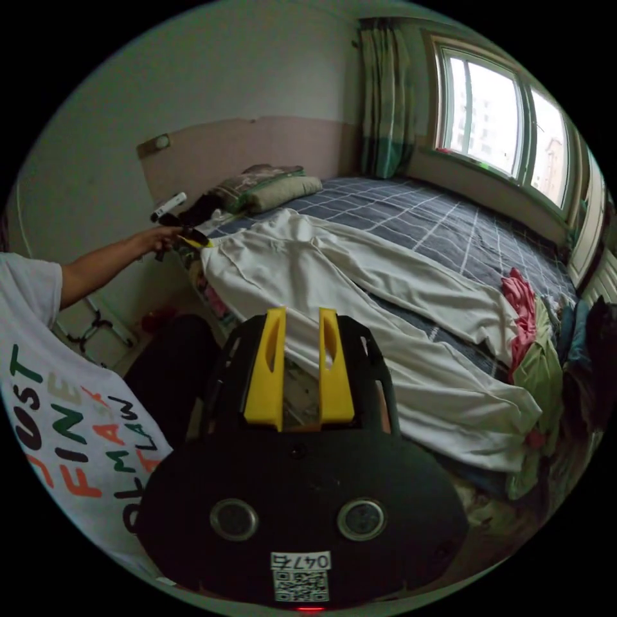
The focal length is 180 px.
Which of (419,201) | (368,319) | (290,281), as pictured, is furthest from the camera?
(419,201)

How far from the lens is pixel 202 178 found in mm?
760

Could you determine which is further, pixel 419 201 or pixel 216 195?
pixel 419 201

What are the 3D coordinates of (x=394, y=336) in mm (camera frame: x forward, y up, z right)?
(296, -42, 148)

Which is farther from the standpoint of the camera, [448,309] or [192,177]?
[192,177]

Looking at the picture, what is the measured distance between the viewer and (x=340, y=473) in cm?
3.9

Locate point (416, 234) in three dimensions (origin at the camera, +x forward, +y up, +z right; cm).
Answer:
(58.7, 29.7, 40.4)

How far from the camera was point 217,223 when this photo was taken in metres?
0.696

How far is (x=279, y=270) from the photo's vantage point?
1.377 feet

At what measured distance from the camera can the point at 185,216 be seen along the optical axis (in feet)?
2.497

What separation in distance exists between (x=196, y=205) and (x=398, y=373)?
1159 mm

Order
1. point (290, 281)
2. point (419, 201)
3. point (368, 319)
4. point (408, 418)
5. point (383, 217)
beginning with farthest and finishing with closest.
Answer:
point (419, 201), point (383, 217), point (290, 281), point (368, 319), point (408, 418)

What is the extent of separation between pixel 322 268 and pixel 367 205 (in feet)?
2.023

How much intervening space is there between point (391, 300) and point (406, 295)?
42 millimetres

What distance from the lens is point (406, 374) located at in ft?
0.872

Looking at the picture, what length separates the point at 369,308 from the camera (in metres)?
0.357

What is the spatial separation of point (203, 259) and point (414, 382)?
59.0cm

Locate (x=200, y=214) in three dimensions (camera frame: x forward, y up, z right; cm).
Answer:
(73.5, 49.5, -55.5)

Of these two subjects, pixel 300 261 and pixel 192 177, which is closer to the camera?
pixel 300 261

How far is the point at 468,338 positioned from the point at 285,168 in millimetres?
1163

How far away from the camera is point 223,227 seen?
0.684 metres

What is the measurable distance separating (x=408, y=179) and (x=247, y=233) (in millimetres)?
1736

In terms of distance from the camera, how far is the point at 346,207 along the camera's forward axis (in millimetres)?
767
